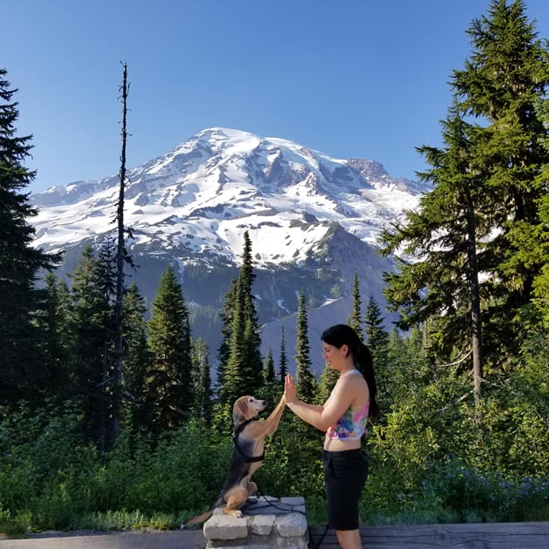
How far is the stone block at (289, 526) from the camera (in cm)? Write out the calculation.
Endpoints: (274, 524), (307, 524)
True size: about 25.8 cm
Size in pixels = 307 - 274 = 33 px
Focal length: about 430 px
Distance = focal length * true size / size in pixels = 430 * 25.8 / 33 = 336.2 cm
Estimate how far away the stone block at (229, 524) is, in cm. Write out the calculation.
Endpoints: (203, 526), (248, 527)
True size: about 36.0 cm
Size in pixels = sqrt((248 - 203)^2 + (527 - 526)^2) = 45 px
Distance = focal length * true size / size in pixels = 430 * 36.0 / 45 = 344.0 cm
